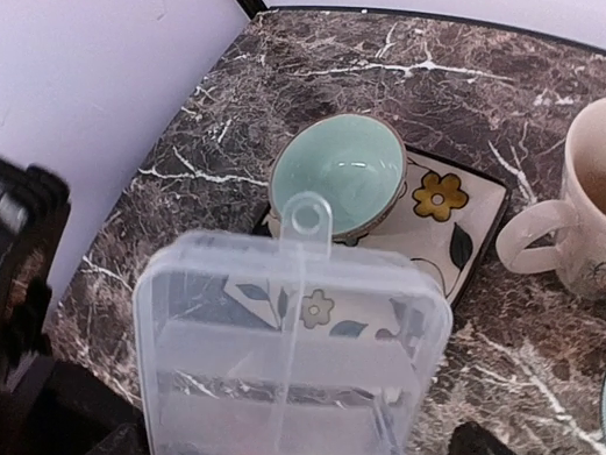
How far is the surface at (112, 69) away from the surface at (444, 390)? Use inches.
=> 23.7 inches
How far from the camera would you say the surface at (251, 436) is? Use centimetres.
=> 8.4 centimetres.
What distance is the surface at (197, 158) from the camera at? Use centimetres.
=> Roughly 52.2 centimetres from the viewpoint.
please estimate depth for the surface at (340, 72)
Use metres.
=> That's 0.475 metres.
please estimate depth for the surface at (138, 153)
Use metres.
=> I'd estimate 0.615 metres.
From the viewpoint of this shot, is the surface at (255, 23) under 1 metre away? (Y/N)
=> Y
